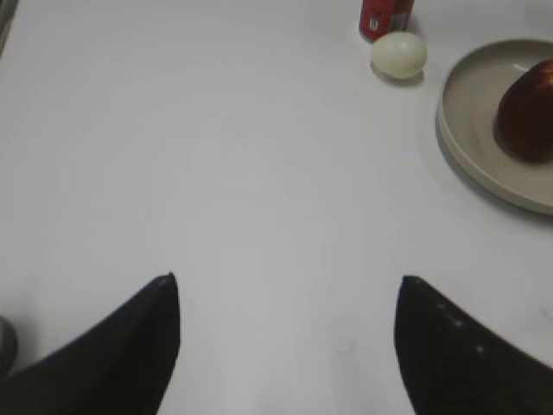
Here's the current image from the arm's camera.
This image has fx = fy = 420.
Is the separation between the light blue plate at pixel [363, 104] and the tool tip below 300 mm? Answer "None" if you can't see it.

None

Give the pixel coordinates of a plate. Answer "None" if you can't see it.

[471, 130]

